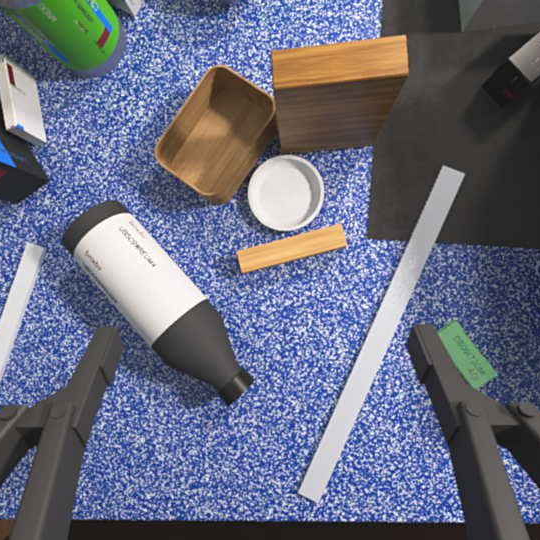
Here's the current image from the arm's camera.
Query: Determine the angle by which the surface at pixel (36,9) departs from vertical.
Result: 0°
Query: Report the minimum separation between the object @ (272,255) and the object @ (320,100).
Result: 7 centimetres
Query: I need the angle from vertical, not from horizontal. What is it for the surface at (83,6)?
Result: 0°
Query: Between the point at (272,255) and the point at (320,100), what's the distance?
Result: 12 centimetres
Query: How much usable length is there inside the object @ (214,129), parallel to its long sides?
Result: 9 centimetres
